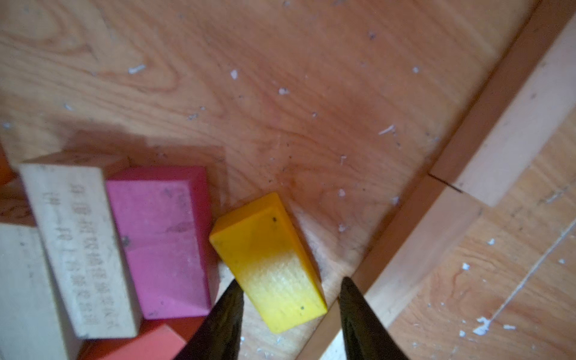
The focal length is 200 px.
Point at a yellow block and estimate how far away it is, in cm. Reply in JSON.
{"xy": [255, 240], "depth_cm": 8.0}
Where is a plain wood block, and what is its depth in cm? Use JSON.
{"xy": [63, 178], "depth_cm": 6.7}
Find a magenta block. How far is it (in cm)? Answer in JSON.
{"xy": [159, 198], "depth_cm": 7.1}
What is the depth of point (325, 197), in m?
0.093
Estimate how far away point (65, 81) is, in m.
0.069
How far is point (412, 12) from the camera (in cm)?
7.2
